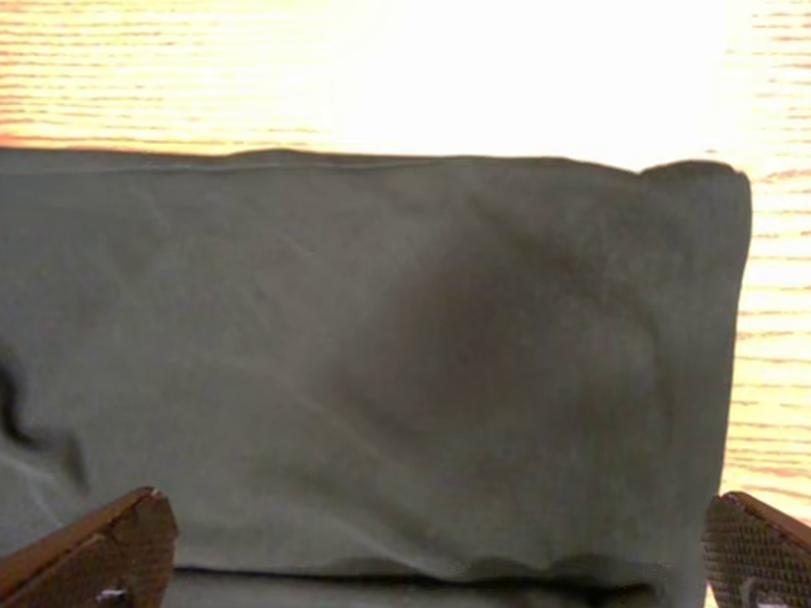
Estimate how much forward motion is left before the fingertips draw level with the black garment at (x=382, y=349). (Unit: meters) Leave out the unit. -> 0.148
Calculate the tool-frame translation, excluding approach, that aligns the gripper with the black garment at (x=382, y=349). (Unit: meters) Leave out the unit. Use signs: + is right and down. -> [-0.025, 0.047]
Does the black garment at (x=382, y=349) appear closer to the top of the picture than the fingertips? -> yes
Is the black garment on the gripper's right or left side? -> left
